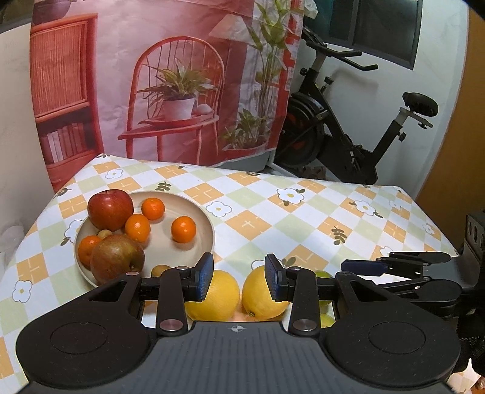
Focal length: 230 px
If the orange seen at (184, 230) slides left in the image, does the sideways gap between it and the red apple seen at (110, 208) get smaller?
yes
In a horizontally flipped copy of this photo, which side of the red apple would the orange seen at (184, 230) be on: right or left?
left
